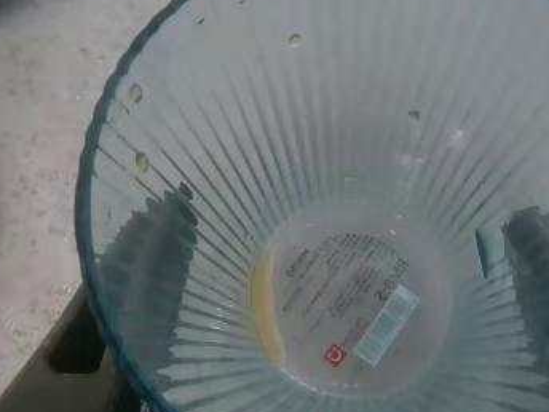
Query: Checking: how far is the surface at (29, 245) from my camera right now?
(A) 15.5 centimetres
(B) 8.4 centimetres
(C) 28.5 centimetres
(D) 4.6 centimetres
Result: (C)
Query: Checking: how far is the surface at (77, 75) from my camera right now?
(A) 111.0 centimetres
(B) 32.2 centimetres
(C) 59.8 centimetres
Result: (B)
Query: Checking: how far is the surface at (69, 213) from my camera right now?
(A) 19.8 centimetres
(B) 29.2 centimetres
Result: (B)
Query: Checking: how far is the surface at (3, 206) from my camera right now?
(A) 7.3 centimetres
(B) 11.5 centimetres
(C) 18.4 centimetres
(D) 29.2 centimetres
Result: (D)
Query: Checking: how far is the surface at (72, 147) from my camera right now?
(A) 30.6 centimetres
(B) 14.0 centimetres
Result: (A)
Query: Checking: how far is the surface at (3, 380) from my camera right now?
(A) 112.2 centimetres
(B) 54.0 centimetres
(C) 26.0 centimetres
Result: (C)
